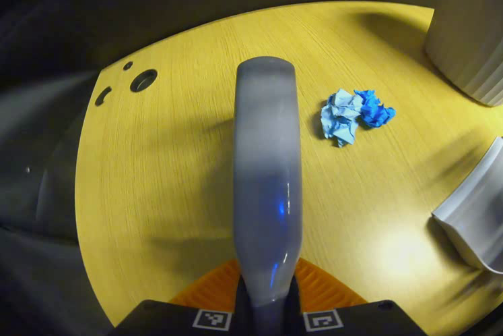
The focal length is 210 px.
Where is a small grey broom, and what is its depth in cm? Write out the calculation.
Position in the image: (266, 169)
Opposite edges: (233, 227), (302, 227)
Size in the image = 302 - 233 = 69 px
Actual size ≈ 3.4 cm
Depth = focal length × actual size / size in the image = 210 × 3.4 / 69 = 10.3 cm
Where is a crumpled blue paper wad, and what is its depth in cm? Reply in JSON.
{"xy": [353, 114], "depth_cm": 19.0}
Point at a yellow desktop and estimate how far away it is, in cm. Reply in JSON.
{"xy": [161, 183], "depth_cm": 20.5}
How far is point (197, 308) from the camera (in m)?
0.07
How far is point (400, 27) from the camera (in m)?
0.28
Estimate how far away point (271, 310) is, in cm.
8.5
